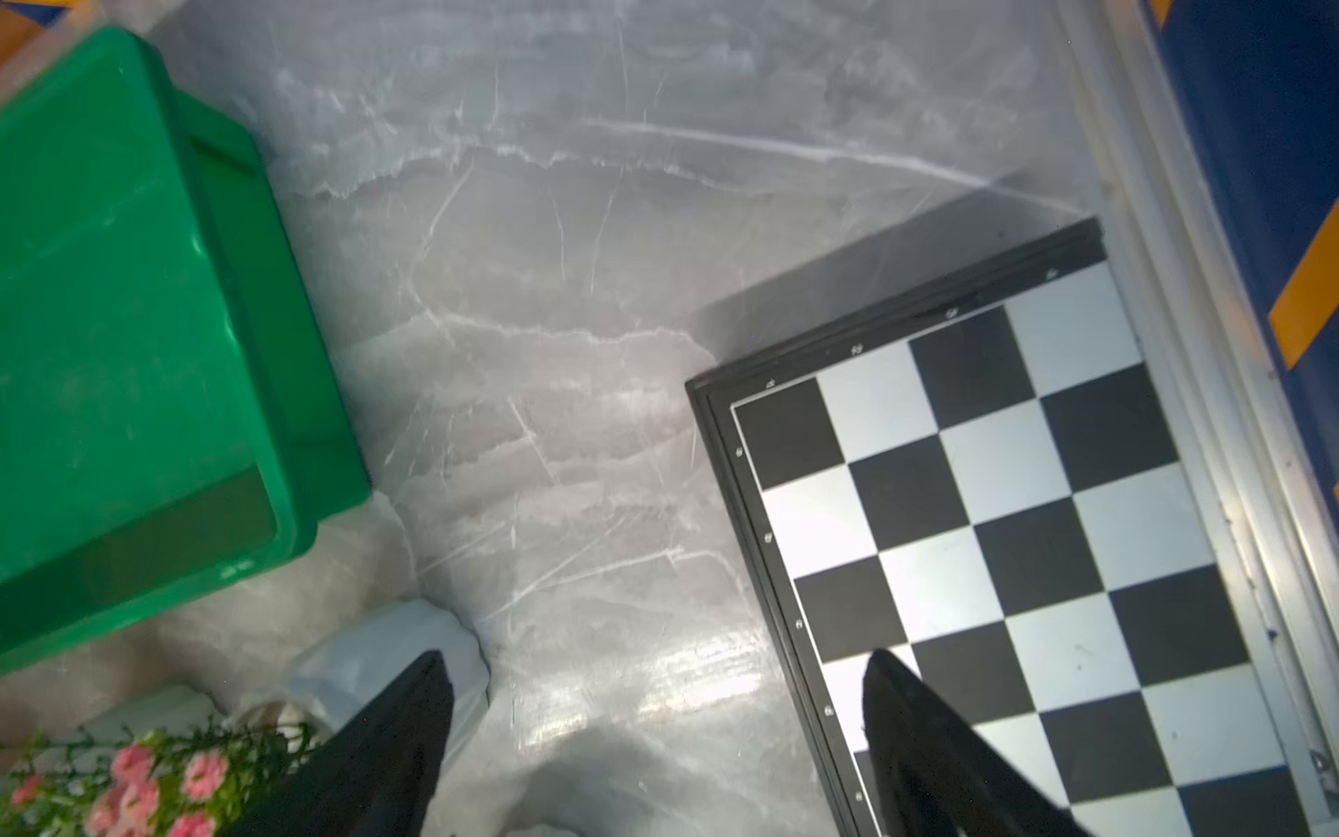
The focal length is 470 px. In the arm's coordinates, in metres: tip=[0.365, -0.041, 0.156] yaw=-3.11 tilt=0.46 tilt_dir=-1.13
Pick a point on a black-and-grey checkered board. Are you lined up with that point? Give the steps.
Black-and-grey checkered board: at (1015, 508)
Where the gripper would land: (713, 505)
Gap right in the image ~ 0.117 m
Gap up in the image ~ 0.014 m
Image right, in the arm's axes = (cos(yaw), sin(yaw)) = (cos(-3.11), sin(-3.11)) = (-1.000, -0.032)
Image up, in the arm's axes = (-sin(yaw), cos(yaw)) = (0.032, -1.000)
Move = gap right * image right + gap up * image up = 0.117 * (-1.000, -0.032) + 0.014 * (0.032, -1.000) = (-0.117, -0.018) m
Target = tip + move = (0.365, -0.041) + (-0.117, -0.018) = (0.248, -0.059) m
Length of the move = sqrt((-0.117)**2 + (-0.018)**2) = 0.118 m
Lined up (within 0.02 m)? 0.118 >= 0.02, so no
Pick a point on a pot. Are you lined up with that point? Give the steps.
Pot: at (391, 653)
Where the gripper would land: (713, 505)
Gap right in the image ~ -0.150 m
Gap up in the image ~ -0.065 m
Image right, in the arm's axes = (cos(yaw), sin(yaw)) = (cos(-3.11), sin(-3.11)) = (-1.000, -0.032)
Image up, in the arm's axes = (-sin(yaw), cos(yaw)) = (0.032, -1.000)
Move = gap right * image right + gap up * image up = -0.150 * (-1.000, -0.032) + (-0.065) * (0.032, -1.000) = (0.148, 0.070) m
Target = tip + move = (0.365, -0.041) + (0.148, 0.070) = (0.513, 0.029) m
Length of the move = sqrt(0.148**2 + 0.070**2) = 0.164 m
Lined up (within 0.02 m)? 0.164 >= 0.02, so no
